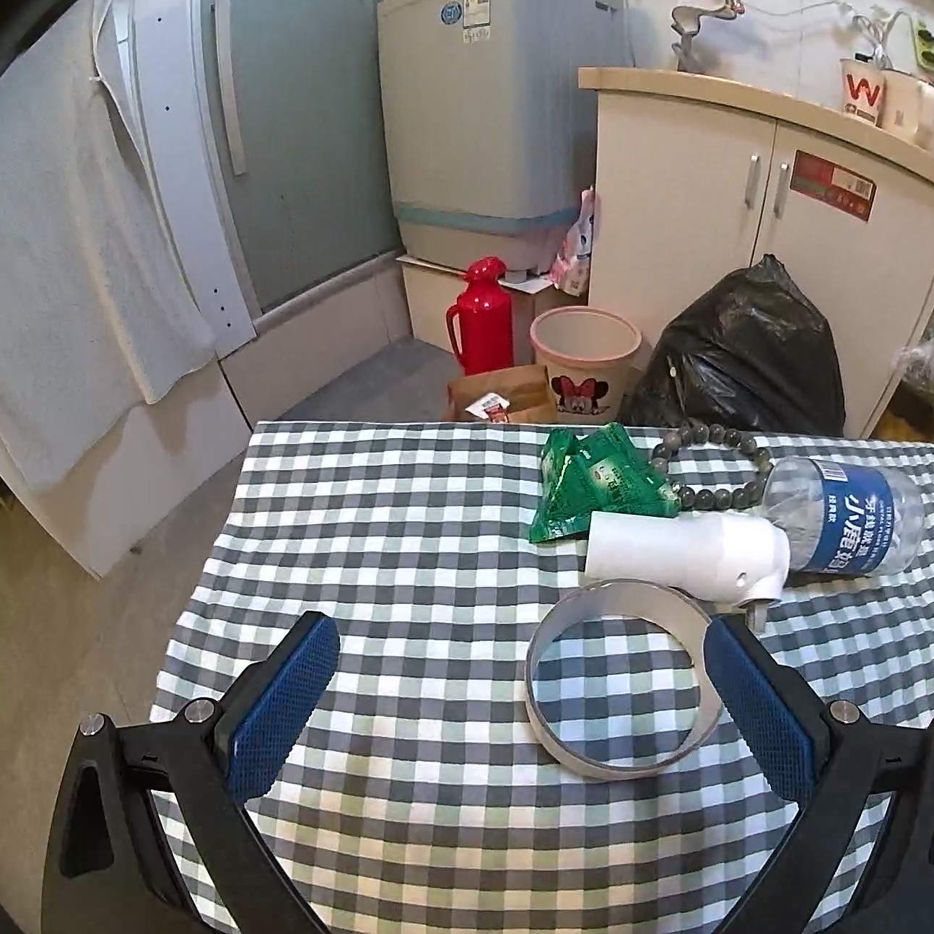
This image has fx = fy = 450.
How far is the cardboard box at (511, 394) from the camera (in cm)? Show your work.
Real span ≈ 17.4 cm
Endpoints: (448, 394), (550, 394)
Span in pixels = 550 - 448 = 102 px
Distance from the camera = focal length × real span / span in pixels = 450 × 17.4 / 102 = 76.8 cm
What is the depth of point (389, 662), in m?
0.184
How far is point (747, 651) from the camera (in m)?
0.088
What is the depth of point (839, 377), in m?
0.588
